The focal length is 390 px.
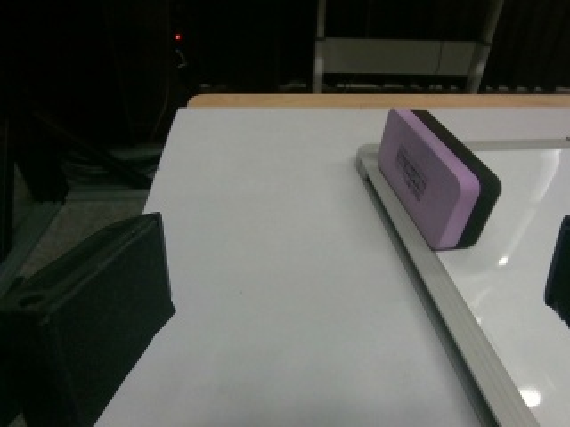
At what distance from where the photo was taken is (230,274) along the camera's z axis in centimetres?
23.1

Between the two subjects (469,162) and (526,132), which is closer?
(469,162)

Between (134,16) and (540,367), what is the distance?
4.598 feet

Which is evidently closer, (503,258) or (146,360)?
(146,360)

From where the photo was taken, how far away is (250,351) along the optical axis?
0.191m

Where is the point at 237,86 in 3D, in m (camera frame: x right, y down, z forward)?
(-0.223, -0.618, 1.903)

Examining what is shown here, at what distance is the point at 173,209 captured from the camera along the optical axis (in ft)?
0.924

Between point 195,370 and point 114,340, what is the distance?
0.403 ft

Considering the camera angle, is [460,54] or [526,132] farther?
[460,54]

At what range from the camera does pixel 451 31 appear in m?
1.685

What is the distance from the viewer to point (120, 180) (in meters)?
1.448

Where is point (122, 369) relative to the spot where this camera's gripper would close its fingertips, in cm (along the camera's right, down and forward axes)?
(-5.0, 2.1, -3.9)

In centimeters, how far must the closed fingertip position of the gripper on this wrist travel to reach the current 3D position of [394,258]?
13.9

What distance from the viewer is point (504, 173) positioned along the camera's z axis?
0.307 metres

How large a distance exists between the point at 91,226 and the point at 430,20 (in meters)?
1.588

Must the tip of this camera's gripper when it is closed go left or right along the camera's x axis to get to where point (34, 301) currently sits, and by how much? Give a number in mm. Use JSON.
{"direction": "left", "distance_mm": 57}

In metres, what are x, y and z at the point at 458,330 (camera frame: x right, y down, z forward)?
(0.087, 0.059, 0.186)

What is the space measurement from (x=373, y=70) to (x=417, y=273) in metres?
1.670

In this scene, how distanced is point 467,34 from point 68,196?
1.769m

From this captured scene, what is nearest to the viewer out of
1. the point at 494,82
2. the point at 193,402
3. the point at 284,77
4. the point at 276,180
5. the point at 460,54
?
the point at 193,402

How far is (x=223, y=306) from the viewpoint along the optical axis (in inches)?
8.37

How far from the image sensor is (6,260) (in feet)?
3.790

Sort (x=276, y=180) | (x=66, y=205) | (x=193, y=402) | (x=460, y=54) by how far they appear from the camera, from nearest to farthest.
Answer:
1. (x=193, y=402)
2. (x=276, y=180)
3. (x=66, y=205)
4. (x=460, y=54)

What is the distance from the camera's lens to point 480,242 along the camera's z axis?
0.789 feet

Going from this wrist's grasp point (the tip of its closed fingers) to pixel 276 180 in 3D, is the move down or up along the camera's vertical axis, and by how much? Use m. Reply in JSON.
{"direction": "up", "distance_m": 0.034}

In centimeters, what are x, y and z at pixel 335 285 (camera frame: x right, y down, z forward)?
(3.0, 4.2, 22.4)

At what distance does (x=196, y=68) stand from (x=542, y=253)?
72.97 inches
